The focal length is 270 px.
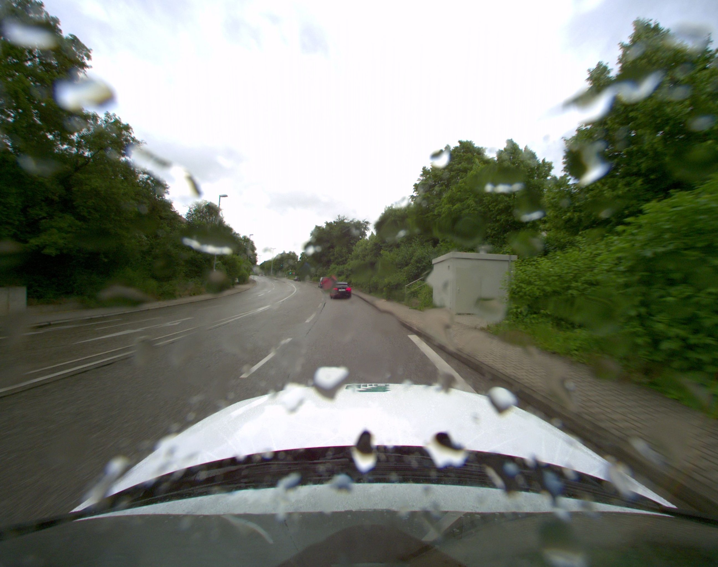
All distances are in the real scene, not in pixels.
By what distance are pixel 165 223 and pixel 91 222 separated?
9426 millimetres

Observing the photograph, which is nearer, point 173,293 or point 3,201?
point 3,201

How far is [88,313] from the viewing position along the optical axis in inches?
531

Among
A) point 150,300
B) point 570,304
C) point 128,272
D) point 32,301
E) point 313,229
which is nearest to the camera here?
point 570,304

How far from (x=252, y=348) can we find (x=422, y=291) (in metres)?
11.5

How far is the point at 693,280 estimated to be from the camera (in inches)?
134

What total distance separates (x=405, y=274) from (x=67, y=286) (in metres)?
19.7

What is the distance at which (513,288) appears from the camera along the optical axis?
7246mm

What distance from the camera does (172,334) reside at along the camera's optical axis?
834 cm

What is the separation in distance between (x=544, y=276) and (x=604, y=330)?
263 cm

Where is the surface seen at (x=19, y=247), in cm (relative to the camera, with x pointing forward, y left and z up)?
(1074, 1378, 137)

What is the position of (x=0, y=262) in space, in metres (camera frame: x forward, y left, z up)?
(11.48, 15.52, 0.83)

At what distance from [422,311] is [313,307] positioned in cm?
660

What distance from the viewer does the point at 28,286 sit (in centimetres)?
1207

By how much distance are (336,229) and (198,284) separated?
156 ft

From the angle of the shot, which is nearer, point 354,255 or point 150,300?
point 150,300

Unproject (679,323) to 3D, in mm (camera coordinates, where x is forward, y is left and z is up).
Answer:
(3357, -3935, -509)

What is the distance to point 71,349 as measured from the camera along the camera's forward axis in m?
6.69

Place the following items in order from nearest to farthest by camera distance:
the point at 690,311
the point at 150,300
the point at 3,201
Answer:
1. the point at 690,311
2. the point at 3,201
3. the point at 150,300

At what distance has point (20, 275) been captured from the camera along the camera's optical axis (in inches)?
470

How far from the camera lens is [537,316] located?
653cm

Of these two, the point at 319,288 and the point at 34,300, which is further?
the point at 319,288

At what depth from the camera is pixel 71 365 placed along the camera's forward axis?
5.27 meters
